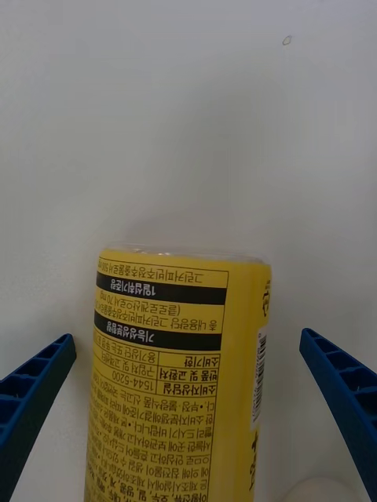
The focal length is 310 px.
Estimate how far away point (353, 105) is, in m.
0.166
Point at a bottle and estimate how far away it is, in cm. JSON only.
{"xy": [177, 376], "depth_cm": 8.7}
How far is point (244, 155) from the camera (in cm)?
15.6
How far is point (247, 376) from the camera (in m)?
0.094
